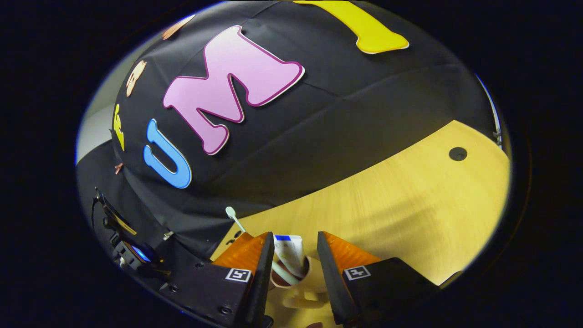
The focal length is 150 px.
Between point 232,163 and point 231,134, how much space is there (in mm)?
108

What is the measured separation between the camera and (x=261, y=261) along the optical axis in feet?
0.275

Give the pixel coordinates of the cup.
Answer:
(291, 275)

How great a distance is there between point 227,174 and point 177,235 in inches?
31.93

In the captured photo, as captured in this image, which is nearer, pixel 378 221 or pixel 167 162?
pixel 378 221

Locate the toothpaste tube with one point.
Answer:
[291, 252]

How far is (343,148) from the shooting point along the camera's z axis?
33.6 cm

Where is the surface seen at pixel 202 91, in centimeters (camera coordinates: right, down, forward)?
(-23.0, -22.0, 27.2)

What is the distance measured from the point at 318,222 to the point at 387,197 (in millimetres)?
189

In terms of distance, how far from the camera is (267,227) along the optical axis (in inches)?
19.39

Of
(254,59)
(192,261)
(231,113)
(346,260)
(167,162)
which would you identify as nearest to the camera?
(346,260)

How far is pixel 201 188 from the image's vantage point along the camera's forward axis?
1.706ft

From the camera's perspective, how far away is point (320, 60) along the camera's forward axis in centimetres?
20.8

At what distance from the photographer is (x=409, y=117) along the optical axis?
0.241 m

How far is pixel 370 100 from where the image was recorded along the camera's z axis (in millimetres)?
245

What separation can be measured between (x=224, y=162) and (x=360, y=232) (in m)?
0.413

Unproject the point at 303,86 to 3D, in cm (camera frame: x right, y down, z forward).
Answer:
(2.2, -18.6, 25.2)

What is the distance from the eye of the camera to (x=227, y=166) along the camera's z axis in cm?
42.2

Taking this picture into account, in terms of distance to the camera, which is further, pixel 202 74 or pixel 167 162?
pixel 167 162
